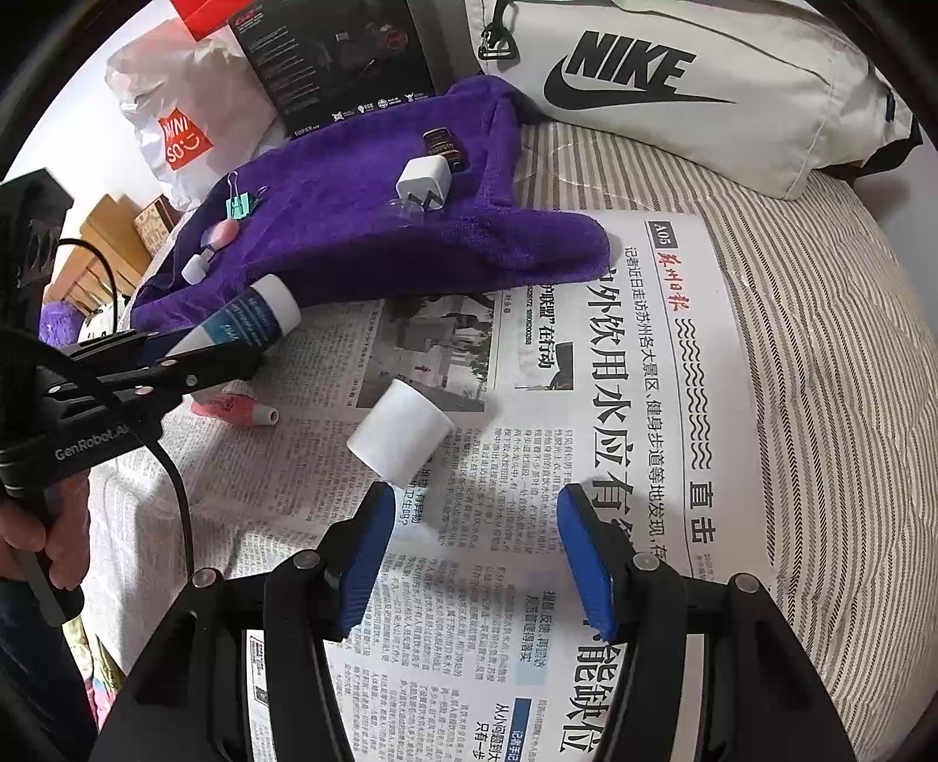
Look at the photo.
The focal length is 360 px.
Query: Scanning this photo from bottom to top, which of the white charger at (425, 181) or the short white cylinder at (405, 427) do you reach last?
Result: the white charger
Query: Would it be correct to say the white charger sits farther from the lens than the short white cylinder at (405, 427)?
Result: yes
Query: Would the towel at (323, 231) mostly fit inside a crop of the image's left half?
Result: yes
Query: If the short white cylinder at (405, 427) and the white charger were lined up directly in front of the lens without changing how far each is from it, which would stay fully visible, the short white cylinder at (405, 427) or the white charger?
Result: the short white cylinder
